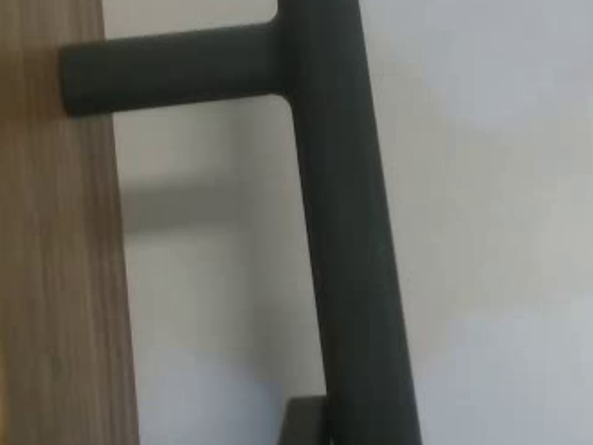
1. Estimate the camera's range to the surface at [285, 119]. A rough figure will do.
27 cm
2. Compute the depth of the surface at [341, 220] in camera coordinates. A rough figure will do.
18 cm
3. what depth is the surface at [410, 112] at
A rough figure will do.
27 cm
4. Please determine whether the surface at [287, 341] is closer to the camera than the surface at [357, 326].
nope
5. Judging by depth only, is the surface at [532, 285] nearer to the viewer than the surface at [406, 408]?
nope
